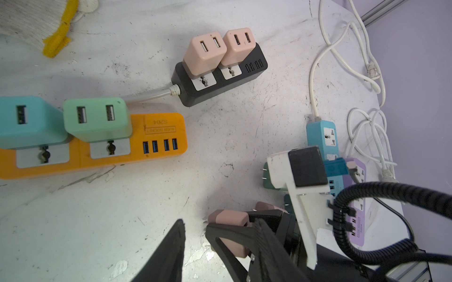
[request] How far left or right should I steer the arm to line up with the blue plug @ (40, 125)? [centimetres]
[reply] 12.3 centimetres left
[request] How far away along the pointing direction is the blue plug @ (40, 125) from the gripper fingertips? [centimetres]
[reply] about 4.0 centimetres
